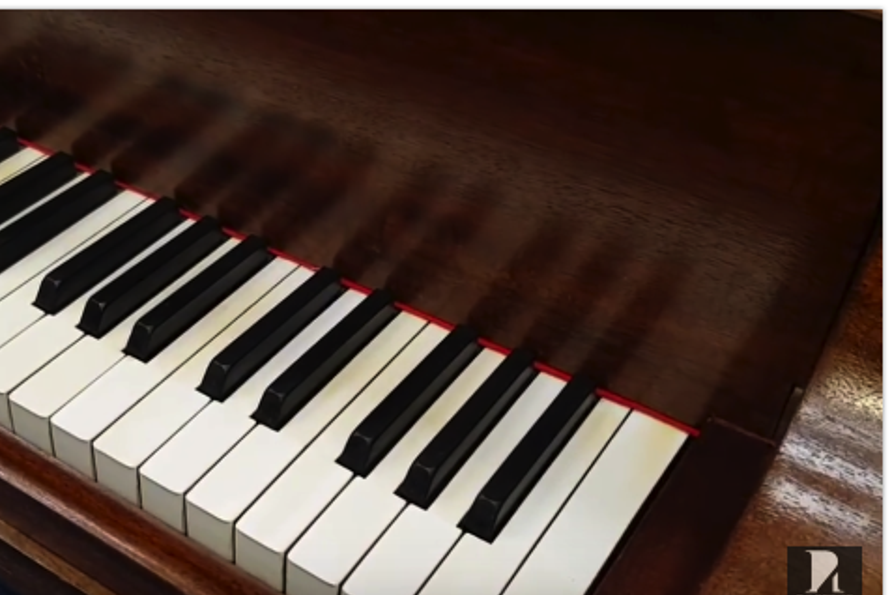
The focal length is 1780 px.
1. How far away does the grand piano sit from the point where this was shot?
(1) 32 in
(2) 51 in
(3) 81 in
1
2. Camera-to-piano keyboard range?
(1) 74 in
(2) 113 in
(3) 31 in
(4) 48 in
3
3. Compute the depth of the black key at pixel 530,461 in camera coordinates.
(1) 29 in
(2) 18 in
1
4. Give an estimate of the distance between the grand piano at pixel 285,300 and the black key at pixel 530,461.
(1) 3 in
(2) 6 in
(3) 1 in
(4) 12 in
2
